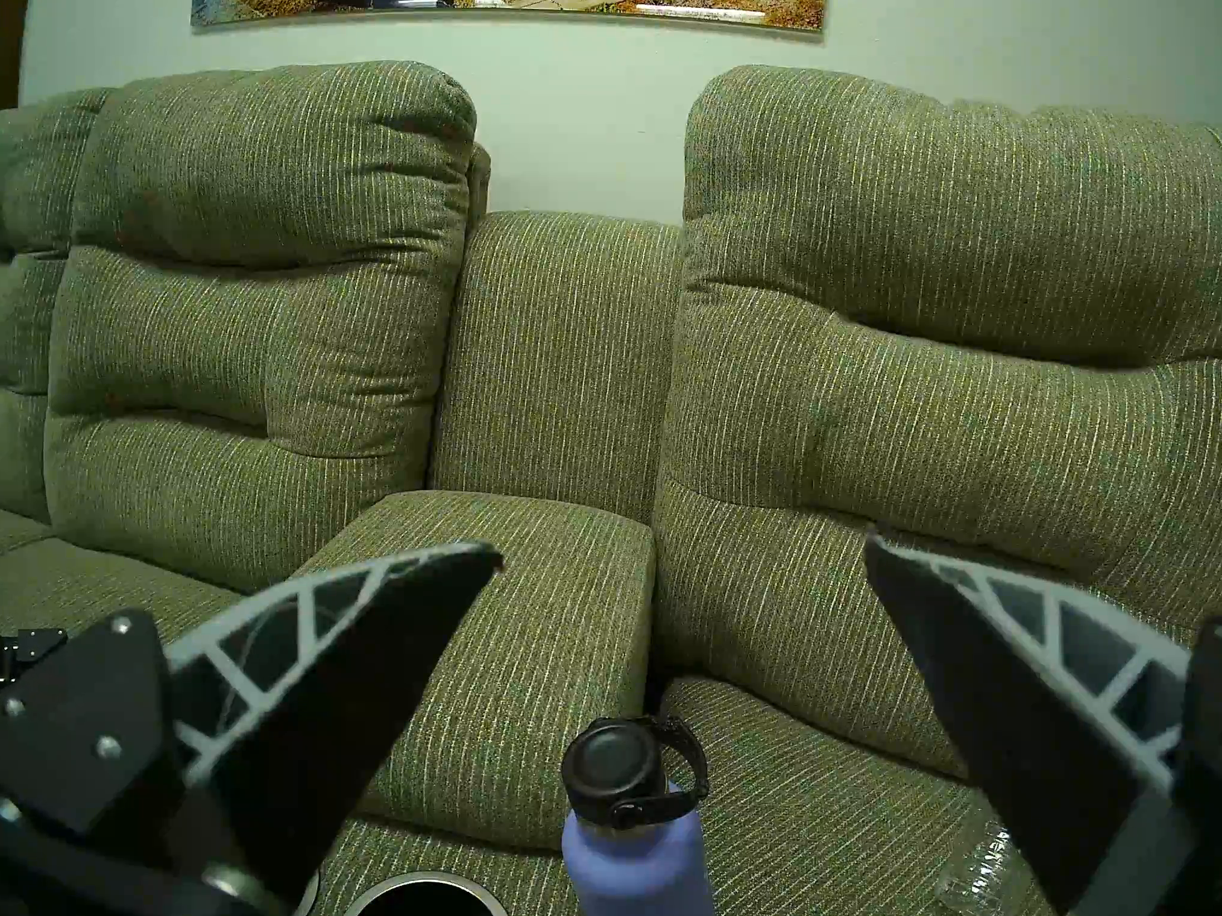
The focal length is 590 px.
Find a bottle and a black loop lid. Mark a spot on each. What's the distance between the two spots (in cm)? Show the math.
Bottle: at (632, 840), depth ~ 25.2 cm
Black loop lid: at (611, 766), depth ~ 25.6 cm
Gap across the image ~ 3.9 cm
Depth gap = 25.6 - 25.2 = 0.4 cm
Distance = sqrt(gap across the image**2 + depth gap**2) = sqrt(3.9**2 + 0.4**2) = 3.9 cm
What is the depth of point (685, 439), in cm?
64.4
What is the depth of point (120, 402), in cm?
65.6
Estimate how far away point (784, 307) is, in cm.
59.8
